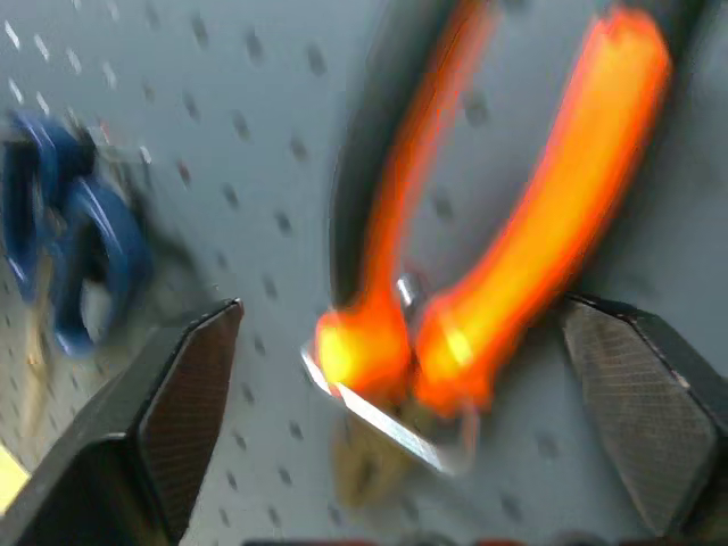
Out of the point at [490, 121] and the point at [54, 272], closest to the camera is the point at [490, 121].
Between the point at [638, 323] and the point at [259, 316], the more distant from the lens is the point at [259, 316].
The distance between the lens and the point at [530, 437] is 11.1 centimeters.
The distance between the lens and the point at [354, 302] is 8.8 centimeters.
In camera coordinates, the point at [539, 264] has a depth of 8.6 centimeters.
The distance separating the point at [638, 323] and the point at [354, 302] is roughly 5.0 centimeters.
